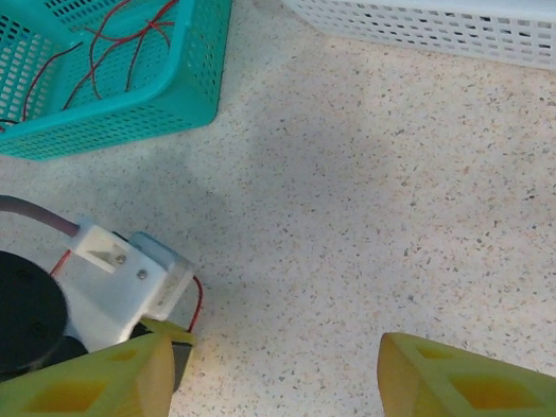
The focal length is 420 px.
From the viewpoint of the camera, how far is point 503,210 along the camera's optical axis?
0.276m

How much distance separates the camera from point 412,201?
30.5 cm

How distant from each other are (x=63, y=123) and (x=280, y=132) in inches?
7.55

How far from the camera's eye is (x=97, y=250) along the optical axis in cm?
23.7

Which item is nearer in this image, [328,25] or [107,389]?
[107,389]

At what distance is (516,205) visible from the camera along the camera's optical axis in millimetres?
274

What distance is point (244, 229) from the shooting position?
1.185 ft

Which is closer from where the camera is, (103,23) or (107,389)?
(107,389)

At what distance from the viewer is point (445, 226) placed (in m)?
0.289

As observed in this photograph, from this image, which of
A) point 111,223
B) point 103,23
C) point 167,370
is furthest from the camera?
point 103,23

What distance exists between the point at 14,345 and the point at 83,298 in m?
0.092

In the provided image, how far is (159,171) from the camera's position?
431 millimetres

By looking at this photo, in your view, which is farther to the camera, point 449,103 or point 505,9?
point 449,103

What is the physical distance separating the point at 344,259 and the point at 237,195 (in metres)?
0.118

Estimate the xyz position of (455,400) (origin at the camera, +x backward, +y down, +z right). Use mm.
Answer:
(-64, 29, 27)

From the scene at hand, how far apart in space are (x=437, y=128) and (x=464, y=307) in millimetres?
131

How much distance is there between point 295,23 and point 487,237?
27.5 cm

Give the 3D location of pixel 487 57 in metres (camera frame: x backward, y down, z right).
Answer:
(-0.302, -0.110, 0.153)

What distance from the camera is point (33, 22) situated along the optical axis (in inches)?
21.54

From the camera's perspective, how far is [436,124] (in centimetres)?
31.5

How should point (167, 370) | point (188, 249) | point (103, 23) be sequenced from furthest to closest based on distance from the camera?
point (103, 23)
point (188, 249)
point (167, 370)

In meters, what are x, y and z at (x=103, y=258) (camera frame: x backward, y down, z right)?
(-0.239, 0.029, -0.102)

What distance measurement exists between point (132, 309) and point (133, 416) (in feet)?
0.559
